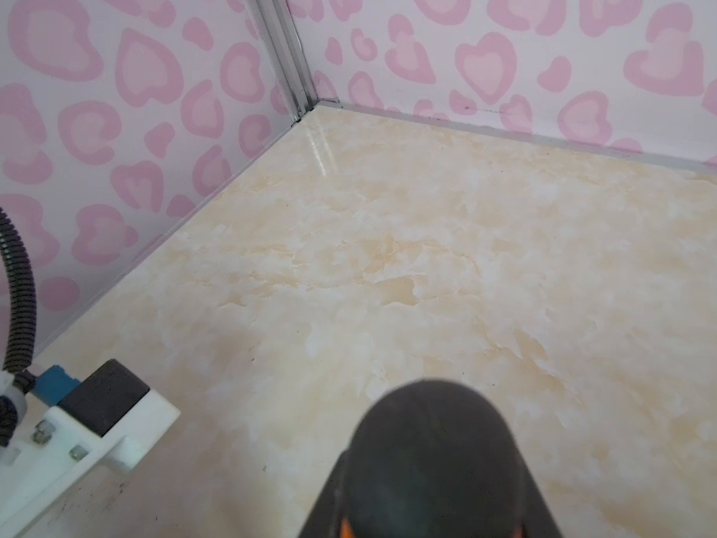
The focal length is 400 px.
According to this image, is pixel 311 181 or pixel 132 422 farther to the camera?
pixel 311 181

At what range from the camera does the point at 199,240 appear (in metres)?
0.442

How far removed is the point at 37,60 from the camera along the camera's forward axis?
1.317 ft

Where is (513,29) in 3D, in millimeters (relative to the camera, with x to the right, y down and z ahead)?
(159, -231, 376)

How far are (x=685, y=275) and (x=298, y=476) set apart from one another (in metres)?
0.307

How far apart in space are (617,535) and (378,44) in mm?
504

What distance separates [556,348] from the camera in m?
0.264

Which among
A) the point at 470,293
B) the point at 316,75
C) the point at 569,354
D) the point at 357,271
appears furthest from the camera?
the point at 316,75

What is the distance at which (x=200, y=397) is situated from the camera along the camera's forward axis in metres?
0.324

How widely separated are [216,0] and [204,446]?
1.521ft

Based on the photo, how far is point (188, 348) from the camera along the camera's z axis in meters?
0.356

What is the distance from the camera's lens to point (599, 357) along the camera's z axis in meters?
0.251

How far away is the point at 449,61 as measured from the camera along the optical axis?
0.443 metres

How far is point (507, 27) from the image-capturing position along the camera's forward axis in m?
0.378

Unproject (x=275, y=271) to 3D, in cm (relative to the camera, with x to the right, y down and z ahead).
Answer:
(-7.3, 0.2, 38.5)

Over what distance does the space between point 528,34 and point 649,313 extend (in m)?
0.281

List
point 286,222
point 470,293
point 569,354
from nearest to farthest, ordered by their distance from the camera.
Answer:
point 569,354, point 470,293, point 286,222

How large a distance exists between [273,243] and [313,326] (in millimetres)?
111

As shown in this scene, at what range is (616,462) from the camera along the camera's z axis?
0.705ft

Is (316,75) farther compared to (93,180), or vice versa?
(316,75)

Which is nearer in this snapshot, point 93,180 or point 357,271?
point 357,271

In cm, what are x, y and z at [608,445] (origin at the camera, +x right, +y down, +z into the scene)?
(15.0, 9.9, 22.1)

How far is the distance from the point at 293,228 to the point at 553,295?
0.257m
